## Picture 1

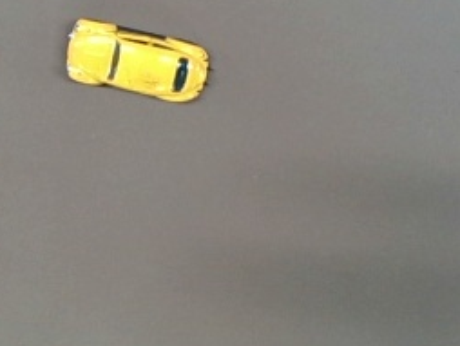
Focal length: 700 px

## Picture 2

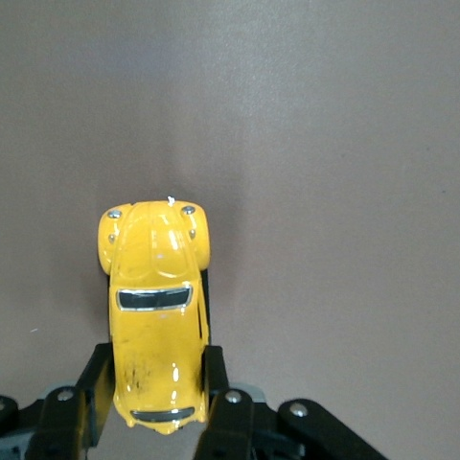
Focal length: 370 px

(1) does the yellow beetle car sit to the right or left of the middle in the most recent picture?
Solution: left
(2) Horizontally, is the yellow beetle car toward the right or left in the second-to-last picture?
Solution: left
